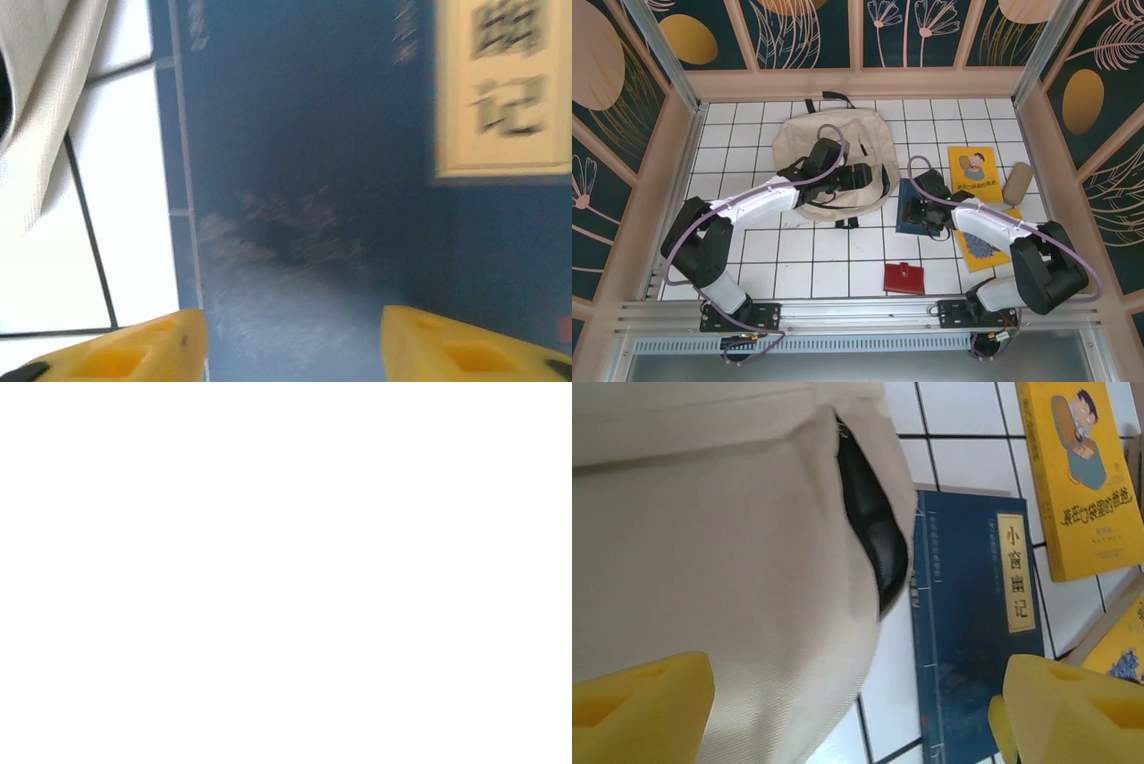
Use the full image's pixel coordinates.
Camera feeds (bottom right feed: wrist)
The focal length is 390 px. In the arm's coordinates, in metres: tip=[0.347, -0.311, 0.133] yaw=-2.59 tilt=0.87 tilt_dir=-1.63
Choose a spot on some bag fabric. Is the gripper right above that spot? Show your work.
Bag fabric: pixel (689, 538)
Going straight down, the gripper lands at: (761, 650)
Error right in the picture: about -0.027 m
Error up in the picture: about 0.045 m
Picture right, in the arm's axes = (cos(yaw), sin(yaw)) = (cos(-2.59), sin(-2.59)) = (-0.852, -0.524)
Picture up, in the arm's axes = (-sin(yaw), cos(yaw)) = (0.524, -0.852)
Move = error right * picture right + error up * picture up = -0.027 * (-0.852, -0.524) + 0.045 * (0.524, -0.852) = (0.047, -0.024) m
Goal = tip + move = (0.347, -0.311) + (0.047, -0.024) = (0.394, -0.335) m
Distance to move = sqrt(0.047^2 + (-0.024)^2) = 0.053 m
Lined up (within 0.02 m)? 0.053 >= 0.02, so no
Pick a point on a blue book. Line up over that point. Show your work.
Blue book: pixel (974, 626)
Going straight down, the gripper lands at: (761, 650)
Error right in the picture: about 0.170 m
Error up in the picture: about 0.006 m
Picture right, in the arm's axes = (cos(yaw), sin(yaw)) = (cos(-2.59), sin(-2.59)) = (-0.852, -0.524)
Picture up, in the arm's axes = (-sin(yaw), cos(yaw)) = (0.524, -0.852)
Move = error right * picture right + error up * picture up = 0.170 * (-0.852, -0.524) + 0.006 * (0.524, -0.852) = (-0.142, -0.094) m
Goal = tip + move = (0.347, -0.311) + (-0.142, -0.094) = (0.205, -0.405) m
Distance to move = sqrt((-0.142)^2 + (-0.094)^2) = 0.170 m
Lined up before moving (within 0.02 m)? 0.170 >= 0.02, so no
